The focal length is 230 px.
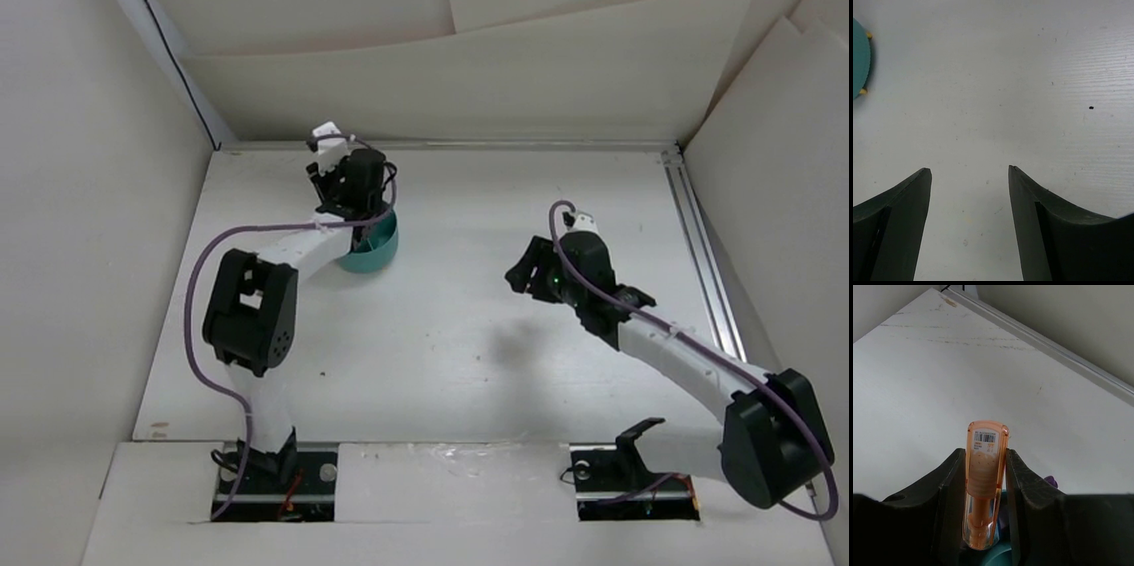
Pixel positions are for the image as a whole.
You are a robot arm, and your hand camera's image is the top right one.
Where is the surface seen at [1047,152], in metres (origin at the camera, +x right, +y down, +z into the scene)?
(0.056, 0.012, 0.244)

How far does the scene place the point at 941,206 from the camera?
299 mm

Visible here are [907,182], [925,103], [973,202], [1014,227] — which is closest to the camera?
[907,182]

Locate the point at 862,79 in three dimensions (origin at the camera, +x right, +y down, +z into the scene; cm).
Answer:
(-19.5, -9.1, 33.1)

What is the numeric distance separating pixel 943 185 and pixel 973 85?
5.23 inches

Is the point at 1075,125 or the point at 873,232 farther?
the point at 1075,125

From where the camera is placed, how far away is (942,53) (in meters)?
0.300

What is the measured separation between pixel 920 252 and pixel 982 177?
14.8 centimetres

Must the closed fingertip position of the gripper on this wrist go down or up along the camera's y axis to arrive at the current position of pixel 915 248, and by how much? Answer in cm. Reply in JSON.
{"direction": "down", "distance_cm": 3.3}

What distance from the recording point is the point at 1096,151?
226mm

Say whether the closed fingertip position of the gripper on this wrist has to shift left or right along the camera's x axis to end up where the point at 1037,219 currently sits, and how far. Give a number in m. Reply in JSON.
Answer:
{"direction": "right", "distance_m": 0.031}

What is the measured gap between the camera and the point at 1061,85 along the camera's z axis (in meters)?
0.239

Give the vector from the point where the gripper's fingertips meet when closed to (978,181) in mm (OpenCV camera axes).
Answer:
(-3, 29, 129)

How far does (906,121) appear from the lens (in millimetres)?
325

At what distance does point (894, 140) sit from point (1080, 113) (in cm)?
25.4

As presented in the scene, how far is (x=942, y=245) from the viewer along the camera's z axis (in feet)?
0.978

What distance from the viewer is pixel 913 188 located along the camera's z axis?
108mm

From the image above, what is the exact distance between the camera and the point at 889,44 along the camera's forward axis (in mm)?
341

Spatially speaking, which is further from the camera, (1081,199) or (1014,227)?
(1014,227)

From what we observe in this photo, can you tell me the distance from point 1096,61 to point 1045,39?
0.187 feet

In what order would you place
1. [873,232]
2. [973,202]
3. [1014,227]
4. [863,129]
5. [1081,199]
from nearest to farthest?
[873,232], [1081,199], [1014,227], [973,202], [863,129]

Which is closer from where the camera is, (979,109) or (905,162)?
(979,109)

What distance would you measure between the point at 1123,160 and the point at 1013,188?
0.437 feet

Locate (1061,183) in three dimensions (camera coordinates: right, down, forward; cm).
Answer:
(6.9, 4.3, 23.9)

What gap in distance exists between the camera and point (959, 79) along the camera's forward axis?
0.946ft

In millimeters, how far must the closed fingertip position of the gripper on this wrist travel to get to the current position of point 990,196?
131

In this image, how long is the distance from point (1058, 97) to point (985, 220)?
0.528 feet
